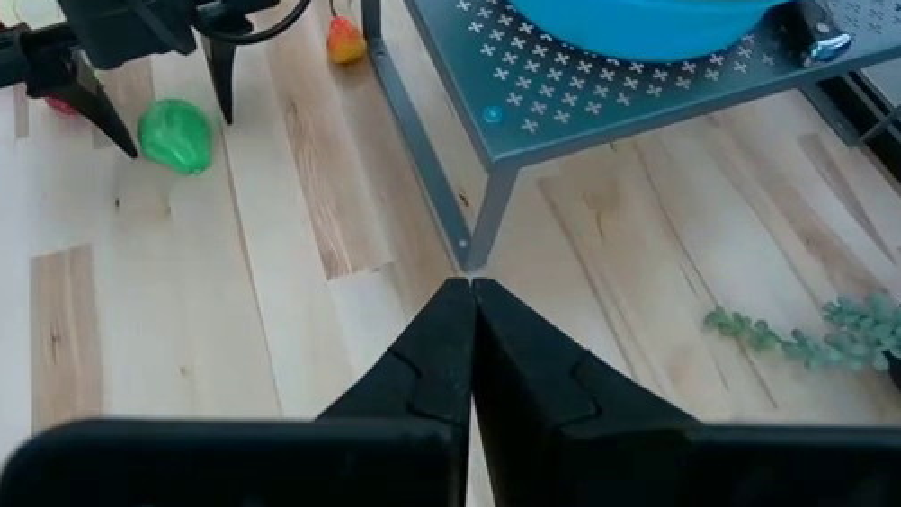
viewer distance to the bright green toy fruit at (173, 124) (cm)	39
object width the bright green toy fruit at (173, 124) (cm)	5
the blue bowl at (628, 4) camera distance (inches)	9
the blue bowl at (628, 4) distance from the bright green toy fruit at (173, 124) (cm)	30
